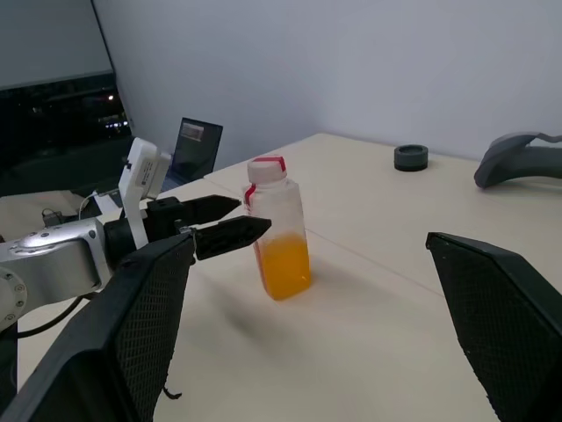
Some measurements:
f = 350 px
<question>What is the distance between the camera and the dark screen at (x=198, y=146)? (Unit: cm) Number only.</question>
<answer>107.4</answer>
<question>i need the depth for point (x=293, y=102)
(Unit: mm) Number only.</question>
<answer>976</answer>
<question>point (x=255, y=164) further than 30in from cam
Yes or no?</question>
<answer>no</answer>
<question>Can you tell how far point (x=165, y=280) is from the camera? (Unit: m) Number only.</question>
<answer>0.079</answer>
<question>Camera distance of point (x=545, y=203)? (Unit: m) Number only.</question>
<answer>0.479</answer>
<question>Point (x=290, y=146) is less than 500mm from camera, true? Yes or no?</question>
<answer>no</answer>
